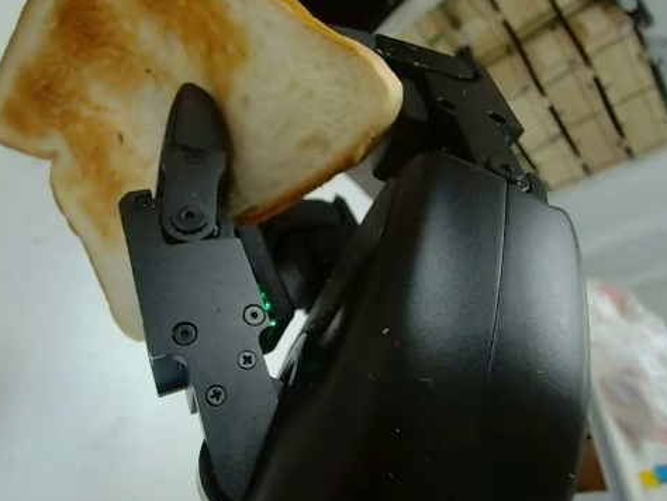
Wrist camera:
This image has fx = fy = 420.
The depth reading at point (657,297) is 11.8 feet.
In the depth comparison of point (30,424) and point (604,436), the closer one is point (30,424).
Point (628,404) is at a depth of 4.1 feet.
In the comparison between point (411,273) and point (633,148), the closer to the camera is point (411,273).
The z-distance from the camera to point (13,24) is 0.8 feet.
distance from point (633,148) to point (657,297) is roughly 4.8 feet
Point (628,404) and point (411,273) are 4.8 feet apart.
